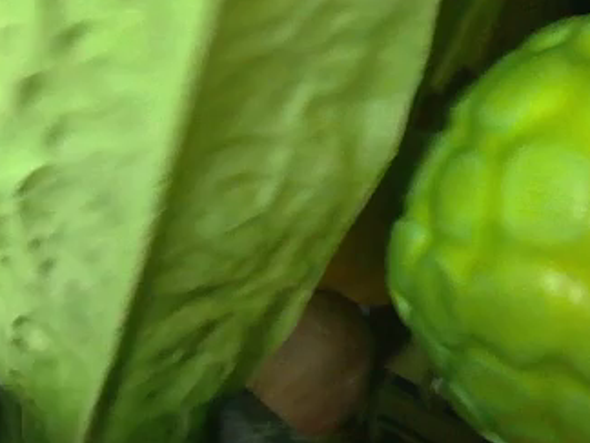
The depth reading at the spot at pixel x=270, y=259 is 11.1 centimetres.
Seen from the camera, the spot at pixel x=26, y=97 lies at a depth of 9.9 centimetres.
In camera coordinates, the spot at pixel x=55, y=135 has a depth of 9.9 centimetres.
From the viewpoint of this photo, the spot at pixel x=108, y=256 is 10.1 centimetres away.
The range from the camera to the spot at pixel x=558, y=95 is 10.7 centimetres.
